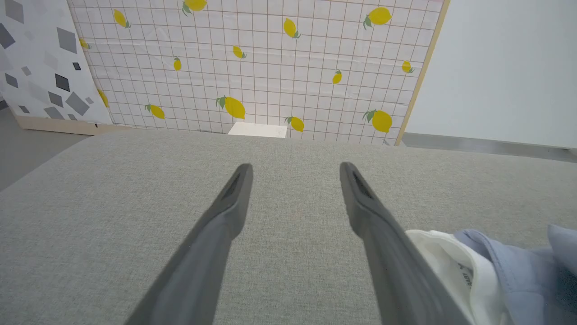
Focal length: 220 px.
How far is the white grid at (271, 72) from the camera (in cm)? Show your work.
Real size ≈ 116.2 cm
Edges: (91, 72), (421, 72)
Size in the image = 421 - 91 = 330 px
Distance = focal length × real size / size in the image = 220 × 116.2 / 330 = 77.5 cm
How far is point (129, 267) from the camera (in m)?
0.18
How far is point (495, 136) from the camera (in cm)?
98.6
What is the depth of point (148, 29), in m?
0.71
